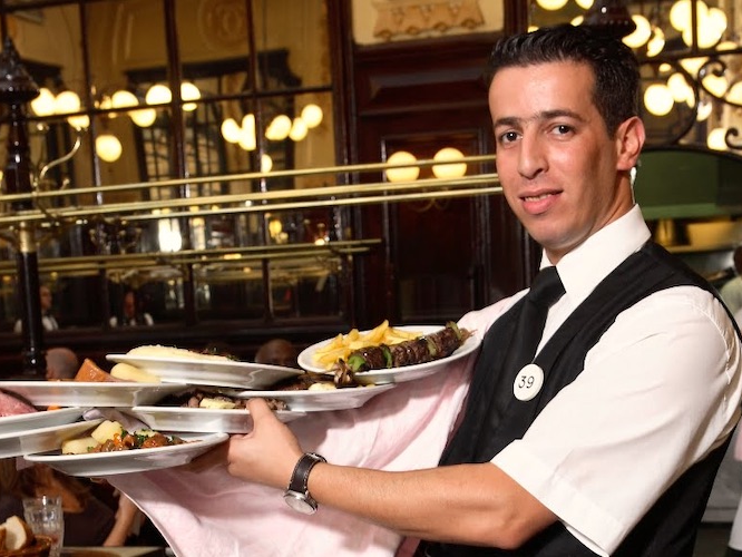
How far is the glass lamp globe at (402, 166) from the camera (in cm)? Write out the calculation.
Endpoints: (384, 171), (420, 171)
Physical size ≈ 18.4 cm
Apparent size = 420 - 384 = 36 px
Focal length ≈ 990 px
Distance from the camera = focal length × physical size / apparent size = 990 × 18.4 / 36 = 506.0 cm
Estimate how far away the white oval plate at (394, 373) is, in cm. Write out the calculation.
Endpoints: (300, 367), (482, 335)
Physical size ≈ 27.6 cm
Apparent size = √((482 - 300)² + (367 - 335)²) = 185 px
Distance from the camera = focal length × physical size / apparent size = 990 × 27.6 / 185 = 147.7 cm
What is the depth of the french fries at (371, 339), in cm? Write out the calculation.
Endpoints: (317, 366), (410, 331)
Physical size ≈ 16.3 cm
Apparent size = √((410 - 317)² + (366 - 331)²) = 99 px
Distance from the camera = focal length × physical size / apparent size = 990 × 16.3 / 99 = 163.0 cm
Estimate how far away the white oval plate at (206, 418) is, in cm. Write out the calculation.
Endpoints: (127, 412), (303, 416)
Physical size ≈ 25.4 cm
Apparent size = √((303 - 127)² + (416 - 412)²) = 176 px
Distance from the camera = focal length × physical size / apparent size = 990 × 25.4 / 176 = 142.9 cm
